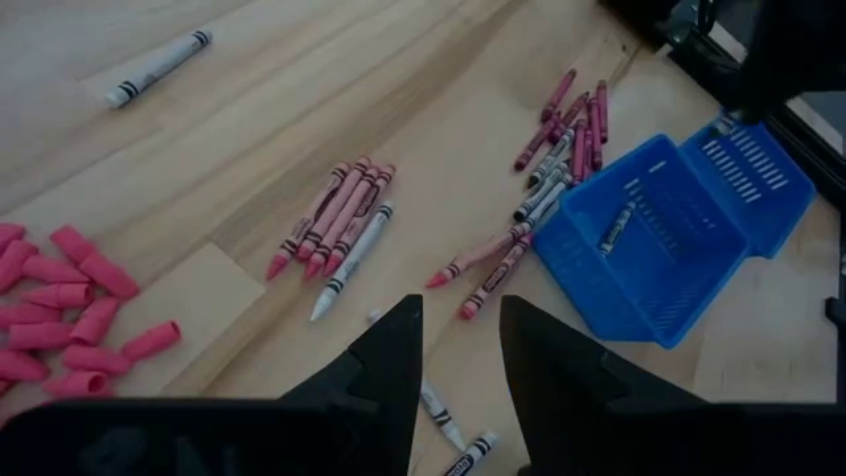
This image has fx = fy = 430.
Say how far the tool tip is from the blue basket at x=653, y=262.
31.2cm
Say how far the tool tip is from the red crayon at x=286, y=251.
16.3cm
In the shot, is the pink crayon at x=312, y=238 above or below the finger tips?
above
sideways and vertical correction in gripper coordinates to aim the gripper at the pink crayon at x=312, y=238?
left by 7.7cm, down by 2.9cm
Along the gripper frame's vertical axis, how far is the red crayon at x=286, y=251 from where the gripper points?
down by 3.4cm
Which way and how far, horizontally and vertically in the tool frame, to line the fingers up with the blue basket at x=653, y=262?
right by 18.2cm, down by 8.4cm
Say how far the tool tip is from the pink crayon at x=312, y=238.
16.3cm
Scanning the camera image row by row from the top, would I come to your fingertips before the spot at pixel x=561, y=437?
yes
